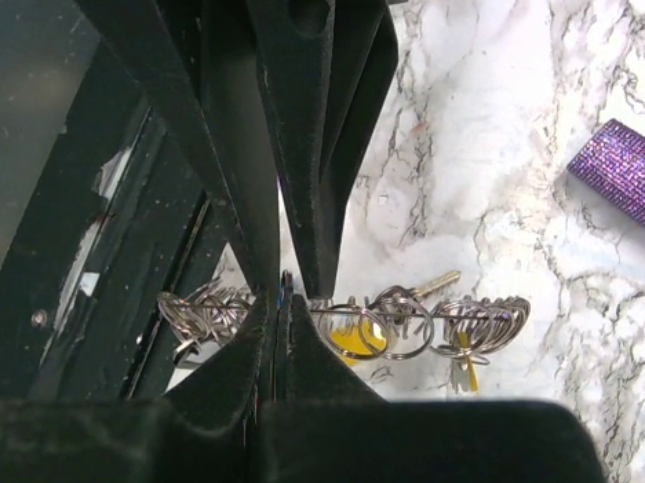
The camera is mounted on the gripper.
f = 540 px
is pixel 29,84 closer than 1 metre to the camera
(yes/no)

yes

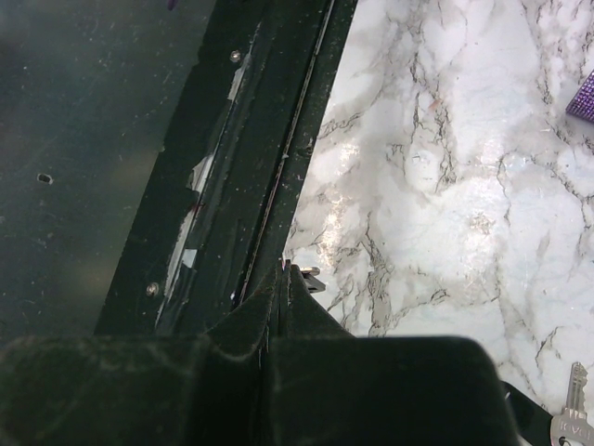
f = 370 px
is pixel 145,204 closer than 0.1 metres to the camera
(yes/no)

no

